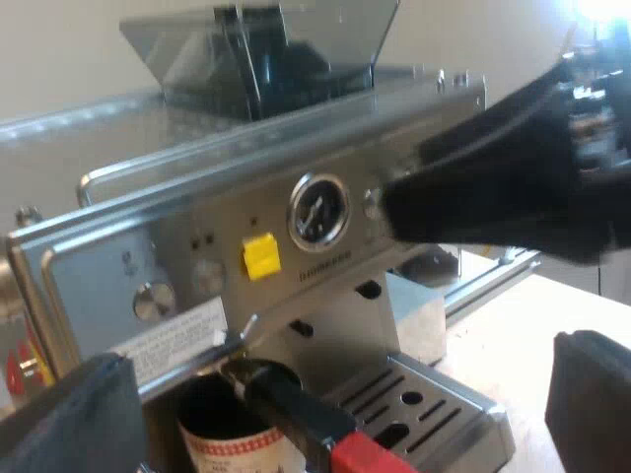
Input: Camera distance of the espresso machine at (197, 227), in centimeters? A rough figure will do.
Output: 29 cm
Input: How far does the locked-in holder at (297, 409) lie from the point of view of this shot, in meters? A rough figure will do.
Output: 0.31 m
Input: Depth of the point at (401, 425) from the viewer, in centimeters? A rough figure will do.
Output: 49 cm
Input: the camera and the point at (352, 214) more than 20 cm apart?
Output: yep
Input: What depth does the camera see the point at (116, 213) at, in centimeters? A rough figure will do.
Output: 26 cm
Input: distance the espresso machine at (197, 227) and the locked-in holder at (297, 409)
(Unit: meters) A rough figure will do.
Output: 0.11 m
